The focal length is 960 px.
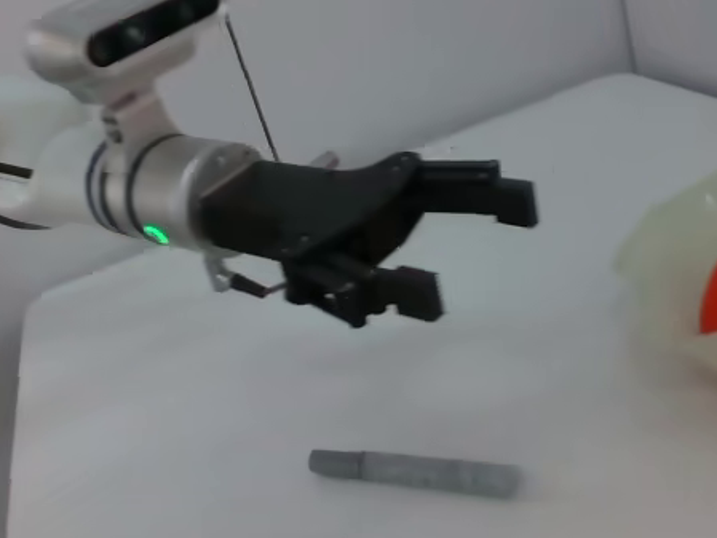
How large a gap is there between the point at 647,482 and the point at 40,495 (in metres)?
0.35

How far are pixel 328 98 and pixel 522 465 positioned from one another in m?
0.53

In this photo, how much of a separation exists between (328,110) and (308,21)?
86mm

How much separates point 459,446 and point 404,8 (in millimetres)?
523

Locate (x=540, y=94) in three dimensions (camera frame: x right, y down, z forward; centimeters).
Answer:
(18.3, -17.5, 97.1)

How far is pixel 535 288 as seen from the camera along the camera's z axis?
0.62 m

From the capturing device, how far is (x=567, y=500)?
0.44 metres

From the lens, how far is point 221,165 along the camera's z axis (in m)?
0.45

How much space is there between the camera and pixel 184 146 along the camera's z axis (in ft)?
1.51

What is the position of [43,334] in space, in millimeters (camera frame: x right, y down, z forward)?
(-255, 53, 790)

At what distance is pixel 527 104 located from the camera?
96.9 centimetres

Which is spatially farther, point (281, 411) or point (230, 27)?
point (230, 27)

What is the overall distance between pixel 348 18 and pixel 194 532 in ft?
1.78

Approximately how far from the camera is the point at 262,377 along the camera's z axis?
0.62 meters

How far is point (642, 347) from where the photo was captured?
0.53 metres

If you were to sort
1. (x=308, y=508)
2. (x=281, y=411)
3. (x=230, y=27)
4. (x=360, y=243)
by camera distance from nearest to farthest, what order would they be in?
(x=360, y=243) < (x=308, y=508) < (x=281, y=411) < (x=230, y=27)

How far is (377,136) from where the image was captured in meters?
0.94

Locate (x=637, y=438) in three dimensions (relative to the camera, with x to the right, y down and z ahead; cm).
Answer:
(13.3, 8.1, 46.6)

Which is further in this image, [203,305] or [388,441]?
[203,305]

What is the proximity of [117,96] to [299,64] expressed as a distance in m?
0.47

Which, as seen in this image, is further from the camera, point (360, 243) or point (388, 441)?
point (388, 441)

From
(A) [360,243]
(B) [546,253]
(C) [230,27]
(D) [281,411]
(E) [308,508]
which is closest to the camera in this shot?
(A) [360,243]

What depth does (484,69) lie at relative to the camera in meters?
0.94
